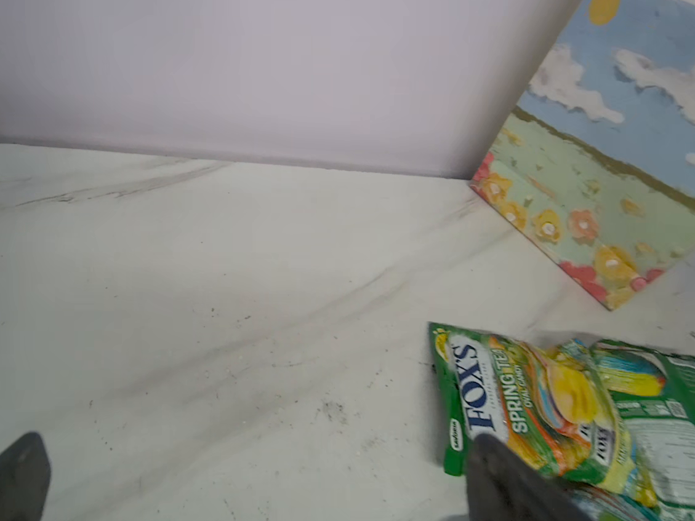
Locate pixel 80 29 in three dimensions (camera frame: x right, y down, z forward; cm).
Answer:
(-30.3, -24.8, 40.3)

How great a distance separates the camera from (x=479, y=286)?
51.1cm

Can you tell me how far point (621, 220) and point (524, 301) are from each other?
119mm

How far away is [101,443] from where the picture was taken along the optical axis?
0.302 meters

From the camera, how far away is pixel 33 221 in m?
0.395

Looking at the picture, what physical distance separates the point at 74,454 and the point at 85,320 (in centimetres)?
11.0

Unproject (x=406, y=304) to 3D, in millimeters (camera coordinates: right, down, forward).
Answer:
(57, 42, 468)

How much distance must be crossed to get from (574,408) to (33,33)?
640 millimetres

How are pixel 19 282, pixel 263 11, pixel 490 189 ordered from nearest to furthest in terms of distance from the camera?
pixel 19 282 → pixel 263 11 → pixel 490 189

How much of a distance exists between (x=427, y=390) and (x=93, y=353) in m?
0.303

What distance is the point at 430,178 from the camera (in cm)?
61.9

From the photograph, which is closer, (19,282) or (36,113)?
(19,282)

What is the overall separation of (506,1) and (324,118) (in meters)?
0.233

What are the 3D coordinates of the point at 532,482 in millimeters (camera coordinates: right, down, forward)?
(32, 37, 88)

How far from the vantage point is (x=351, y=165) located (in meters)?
0.613

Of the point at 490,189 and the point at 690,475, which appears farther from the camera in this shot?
the point at 490,189

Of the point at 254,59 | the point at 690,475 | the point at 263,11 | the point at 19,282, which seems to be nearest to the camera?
the point at 19,282

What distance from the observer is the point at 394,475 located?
36.0 cm

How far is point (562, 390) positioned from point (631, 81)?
0.878 feet

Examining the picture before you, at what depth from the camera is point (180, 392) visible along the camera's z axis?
34.2 cm

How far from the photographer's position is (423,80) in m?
0.535

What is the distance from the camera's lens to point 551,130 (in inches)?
19.85
